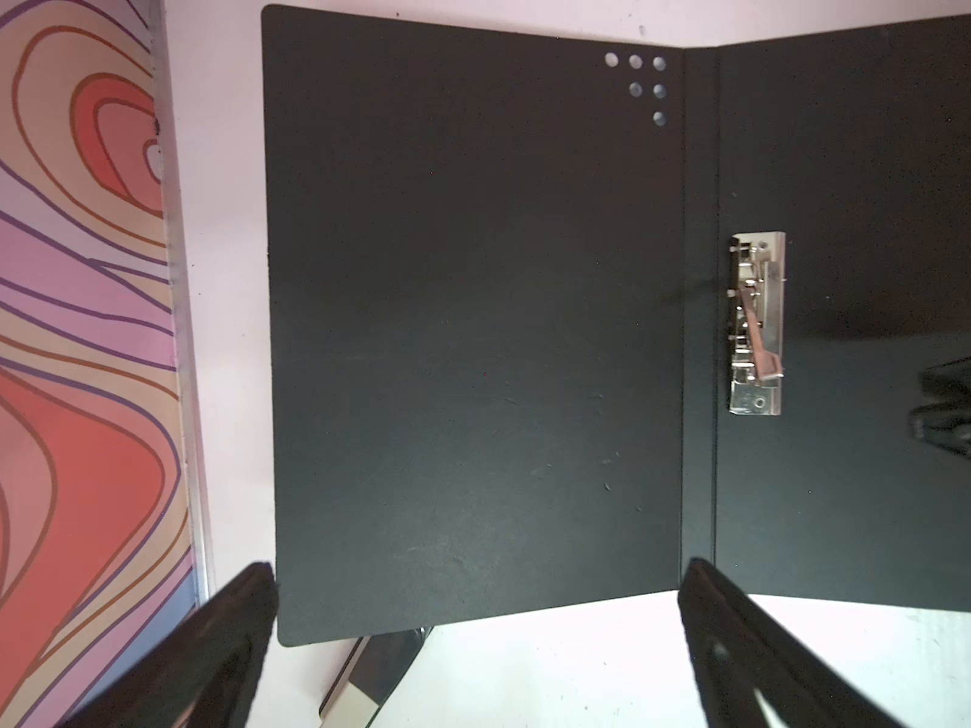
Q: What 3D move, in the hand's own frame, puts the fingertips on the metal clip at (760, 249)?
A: Move the gripper 6.8 inches right, 1.4 inches up and 7.0 inches forward.
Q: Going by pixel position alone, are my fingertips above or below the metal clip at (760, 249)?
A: In the shot, the fingertips are below the metal clip at (760, 249).
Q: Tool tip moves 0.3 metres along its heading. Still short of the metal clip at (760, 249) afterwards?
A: nope
